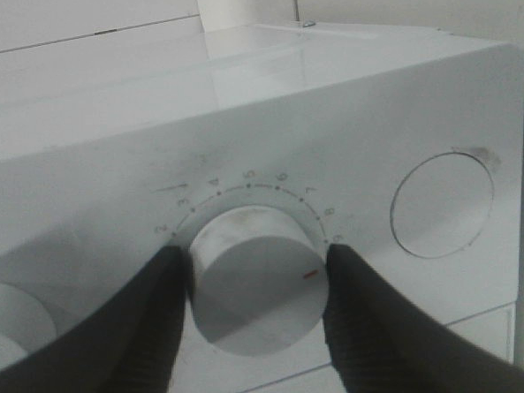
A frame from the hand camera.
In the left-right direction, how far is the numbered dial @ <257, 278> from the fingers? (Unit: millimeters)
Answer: 2 right
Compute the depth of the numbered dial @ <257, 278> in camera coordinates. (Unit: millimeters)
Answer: 109
